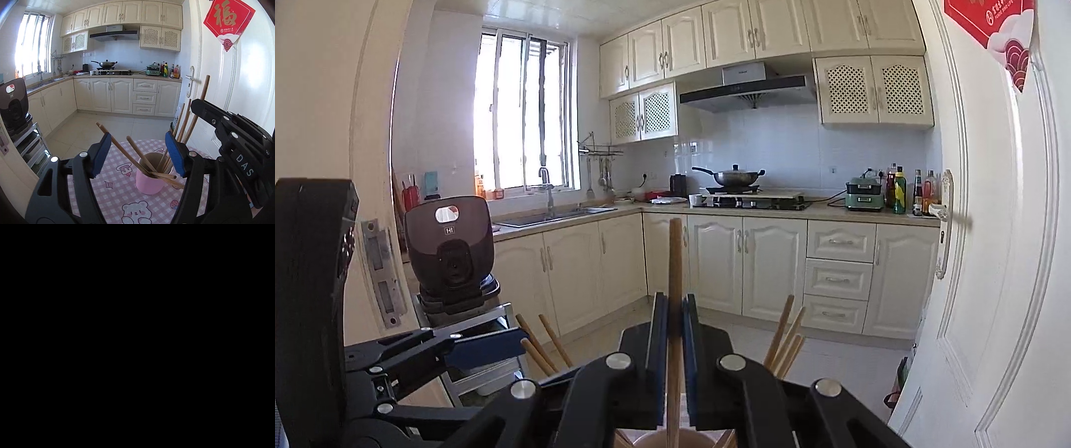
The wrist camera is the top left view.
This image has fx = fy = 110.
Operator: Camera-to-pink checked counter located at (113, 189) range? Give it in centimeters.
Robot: About 22.0 centimetres.
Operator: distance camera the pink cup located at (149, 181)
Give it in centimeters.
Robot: About 17.7 centimetres.
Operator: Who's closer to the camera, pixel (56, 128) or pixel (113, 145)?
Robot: Pixel (113, 145).
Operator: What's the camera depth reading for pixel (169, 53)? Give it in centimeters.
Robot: About 194.1 centimetres.
